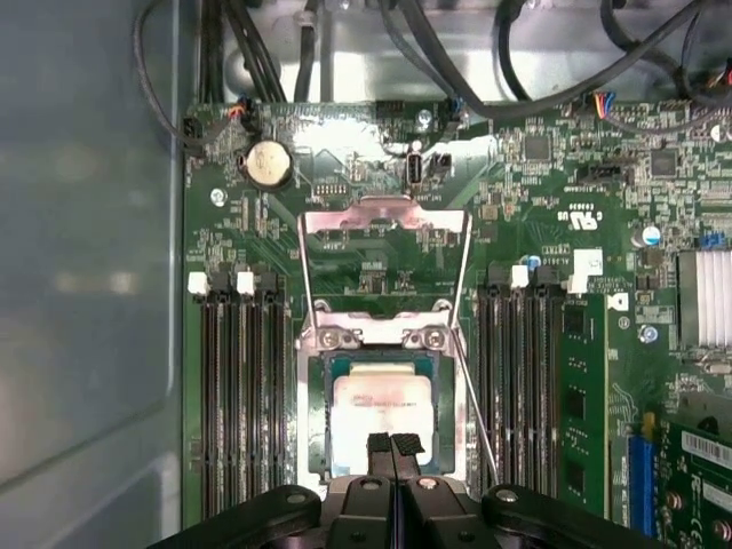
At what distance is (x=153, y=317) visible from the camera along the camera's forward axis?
0.607 ft

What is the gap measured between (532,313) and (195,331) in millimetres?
152

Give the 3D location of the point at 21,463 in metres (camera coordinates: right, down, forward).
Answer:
(-0.087, 0.047, 0.114)

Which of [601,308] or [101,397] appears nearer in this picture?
[101,397]

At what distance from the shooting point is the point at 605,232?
206mm

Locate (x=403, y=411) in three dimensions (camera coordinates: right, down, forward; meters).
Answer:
(0.017, 0.057, 0.196)

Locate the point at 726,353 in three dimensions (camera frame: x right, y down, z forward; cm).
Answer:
(16.3, 3.3, 20.2)

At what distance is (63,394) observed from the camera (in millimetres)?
130

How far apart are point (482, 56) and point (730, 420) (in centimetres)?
18.6

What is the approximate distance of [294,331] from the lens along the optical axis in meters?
0.21

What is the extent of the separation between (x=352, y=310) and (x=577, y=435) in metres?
0.11

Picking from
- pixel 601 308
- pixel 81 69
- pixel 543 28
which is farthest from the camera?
pixel 543 28

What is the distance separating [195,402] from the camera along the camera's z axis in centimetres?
20.5

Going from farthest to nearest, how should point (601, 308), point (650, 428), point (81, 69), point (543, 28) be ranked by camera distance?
1. point (543, 28)
2. point (650, 428)
3. point (601, 308)
4. point (81, 69)

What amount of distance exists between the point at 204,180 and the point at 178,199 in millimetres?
14

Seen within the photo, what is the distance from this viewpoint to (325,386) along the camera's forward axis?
0.658 ft

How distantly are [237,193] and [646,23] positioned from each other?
0.717ft

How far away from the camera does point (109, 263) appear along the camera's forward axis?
6.05 inches

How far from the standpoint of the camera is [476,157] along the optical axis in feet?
0.68

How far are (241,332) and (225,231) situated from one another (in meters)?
0.05

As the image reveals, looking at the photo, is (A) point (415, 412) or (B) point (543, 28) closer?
(A) point (415, 412)

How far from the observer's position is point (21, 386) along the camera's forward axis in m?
0.11

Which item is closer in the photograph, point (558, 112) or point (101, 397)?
point (101, 397)
